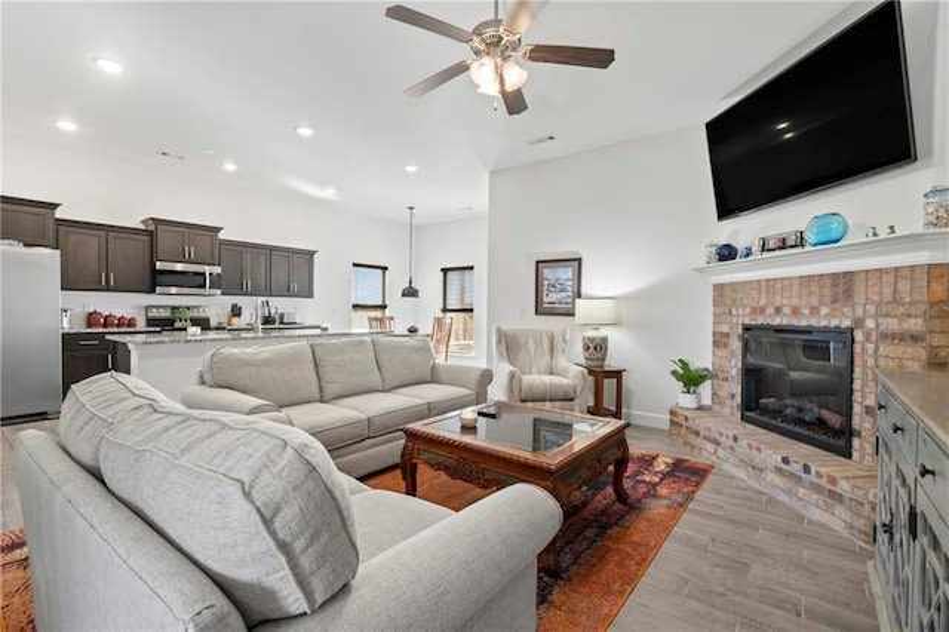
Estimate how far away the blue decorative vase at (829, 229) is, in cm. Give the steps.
Opposite edges: (804, 230), (848, 230)
Real span ≈ 27.5 cm
Span in pixels = 848 - 804 = 44 px
Focal length ≈ 440 px
Distance = focal length * real span / span in pixels = 440 * 27.5 / 44 = 275.0 cm
